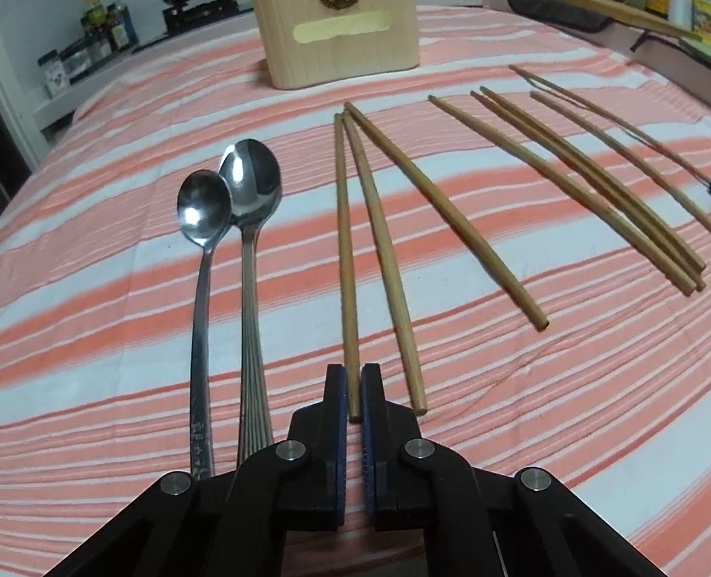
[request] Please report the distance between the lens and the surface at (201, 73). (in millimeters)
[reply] 460 millimeters
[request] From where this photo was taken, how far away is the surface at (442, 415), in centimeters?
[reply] 11.5 centimeters
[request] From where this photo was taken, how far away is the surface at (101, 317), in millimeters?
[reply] 165 millimeters
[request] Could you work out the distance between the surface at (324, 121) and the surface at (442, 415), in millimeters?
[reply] 235 millimeters
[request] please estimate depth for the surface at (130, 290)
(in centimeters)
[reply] 17.5 centimeters
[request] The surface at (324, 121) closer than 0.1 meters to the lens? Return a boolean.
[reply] false
